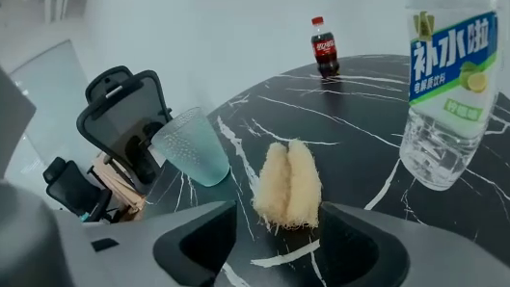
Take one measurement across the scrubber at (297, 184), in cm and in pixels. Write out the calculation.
True size: about 5.6 cm
Opposite edges: (259, 182), (321, 186)
Apparent size = sqrt((321 - 259)^2 + (186 - 182)^2) = 62 px
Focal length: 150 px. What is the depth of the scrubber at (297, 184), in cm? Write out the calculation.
Depth = focal length * true size / apparent size = 150 * 5.6 / 62 = 13.5 cm
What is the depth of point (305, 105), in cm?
29.3
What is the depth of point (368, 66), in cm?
35.0
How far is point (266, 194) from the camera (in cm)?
11.9
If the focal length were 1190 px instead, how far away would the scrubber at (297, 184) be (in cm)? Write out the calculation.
Depth = focal length * true size / apparent size = 1190 * 5.6 / 62 = 107.5 cm
